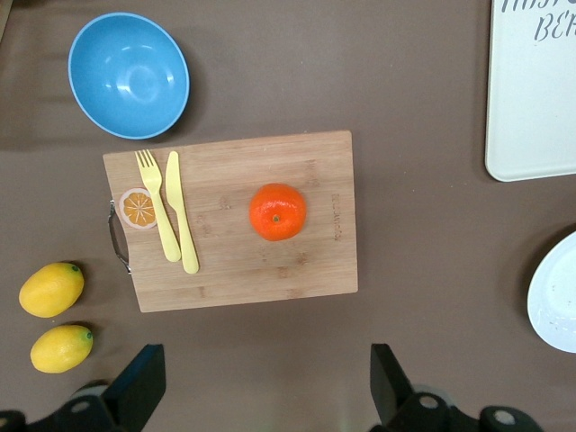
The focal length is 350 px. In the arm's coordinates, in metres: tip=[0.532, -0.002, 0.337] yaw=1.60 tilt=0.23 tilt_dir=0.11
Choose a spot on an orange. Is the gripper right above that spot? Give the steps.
Orange: at (276, 206)
Where the gripper would land: (277, 201)
Error right in the picture ≈ -0.001 m
Error up in the picture ≈ -0.005 m
Picture right, in the arm's axes = (cos(yaw), sin(yaw)) = (cos(1.60), sin(1.60)) = (-0.029, 1.000)
Picture up, in the arm's axes = (-sin(yaw), cos(yaw)) = (-1.000, -0.029)
Move = error right * picture right + error up * picture up = -0.001 * (-0.029, 1.000) + (-0.005) * (-1.000, -0.029) = (0.005, -0.001) m
Target = tip + move = (0.532, -0.002) + (0.005, -0.001) = (0.537, -0.003) m
Length of the move = sqrt(0.005^2 + (-0.001)^2) = 0.005 m
Lined up (within 0.02 m)? 0.005 < 0.02, so yes
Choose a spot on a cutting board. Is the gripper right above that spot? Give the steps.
Cutting board: at (245, 267)
Where the gripper would land: (277, 201)
Error right in the picture ≈ -0.051 m
Error up in the picture ≈ -0.112 m
Picture right, in the arm's axes = (cos(yaw), sin(yaw)) = (cos(1.60), sin(1.60)) = (-0.029, 1.000)
Picture up, in the arm's axes = (-sin(yaw), cos(yaw)) = (-1.000, -0.029)
Move = error right * picture right + error up * picture up = -0.051 * (-0.029, 1.000) + (-0.112) * (-1.000, -0.029) = (0.113, -0.048) m
Target = tip + move = (0.532, -0.002) + (0.113, -0.048) = (0.645, -0.050) m
Length of the move = sqrt(0.113^2 + (-0.048)^2) = 0.123 m
Lined up (within 0.02 m)? 0.123 >= 0.02, so no
